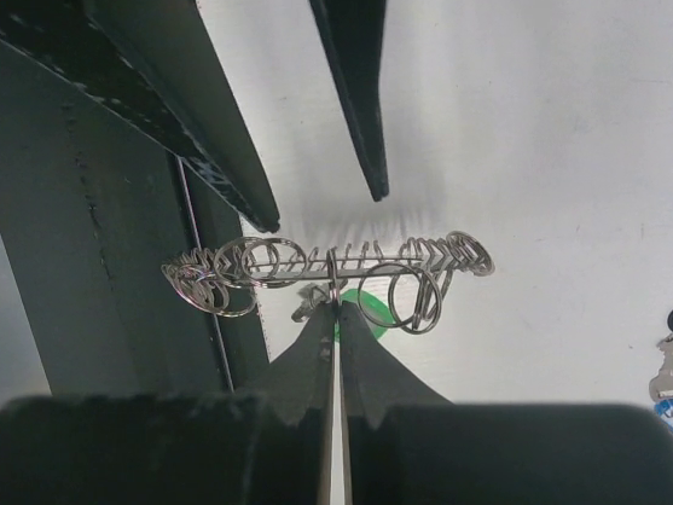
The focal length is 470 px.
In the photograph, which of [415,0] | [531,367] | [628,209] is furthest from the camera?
[531,367]

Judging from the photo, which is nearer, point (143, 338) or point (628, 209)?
point (628, 209)

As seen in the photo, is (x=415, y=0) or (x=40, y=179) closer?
(x=415, y=0)

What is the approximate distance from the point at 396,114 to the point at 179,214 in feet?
0.523

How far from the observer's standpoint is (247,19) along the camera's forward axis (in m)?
0.291

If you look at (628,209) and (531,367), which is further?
(531,367)

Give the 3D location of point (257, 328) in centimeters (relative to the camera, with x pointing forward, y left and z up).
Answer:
(34.4, 5.7, -5.5)

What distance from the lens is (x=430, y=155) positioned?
30.6cm

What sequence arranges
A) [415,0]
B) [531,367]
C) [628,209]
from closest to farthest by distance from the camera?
1. [415,0]
2. [628,209]
3. [531,367]

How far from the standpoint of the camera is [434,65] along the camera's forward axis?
29.3 centimetres

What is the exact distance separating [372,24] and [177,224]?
0.854 ft

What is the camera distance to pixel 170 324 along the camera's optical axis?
33.9 cm

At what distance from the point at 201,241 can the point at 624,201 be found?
0.286m

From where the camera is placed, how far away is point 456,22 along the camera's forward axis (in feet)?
0.941

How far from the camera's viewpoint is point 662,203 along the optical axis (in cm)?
30.7

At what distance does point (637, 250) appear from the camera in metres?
0.315

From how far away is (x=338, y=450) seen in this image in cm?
9.3

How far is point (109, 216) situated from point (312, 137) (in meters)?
0.148

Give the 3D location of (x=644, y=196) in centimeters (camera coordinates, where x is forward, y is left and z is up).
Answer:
(30.6, -20.3, 3.7)

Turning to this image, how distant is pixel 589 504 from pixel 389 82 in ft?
0.967

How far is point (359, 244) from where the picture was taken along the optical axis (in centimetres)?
32.2

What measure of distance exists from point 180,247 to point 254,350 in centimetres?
9.3

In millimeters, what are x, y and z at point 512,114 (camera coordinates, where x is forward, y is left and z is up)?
(298, -112, 88)
